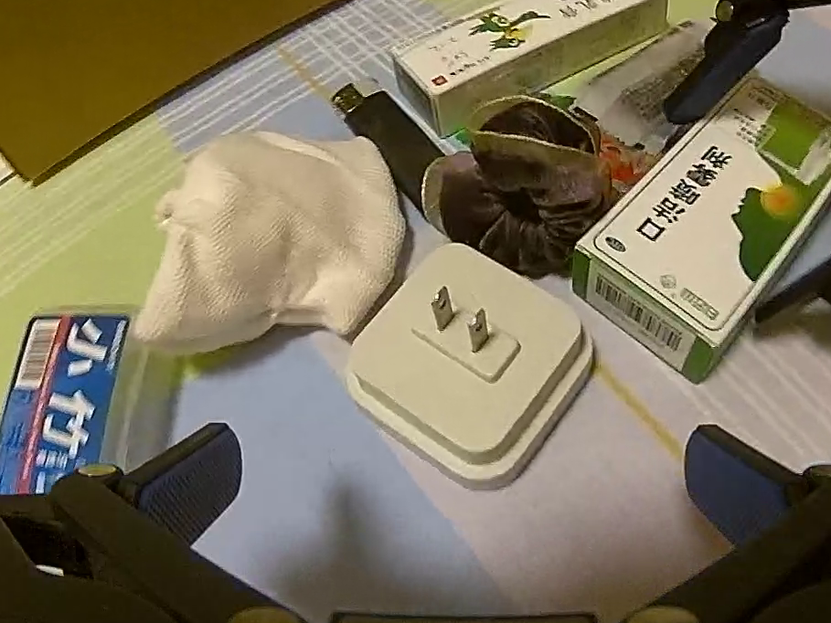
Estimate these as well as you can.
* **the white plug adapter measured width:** 6 cm
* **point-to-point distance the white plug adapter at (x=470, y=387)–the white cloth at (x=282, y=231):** 8 cm
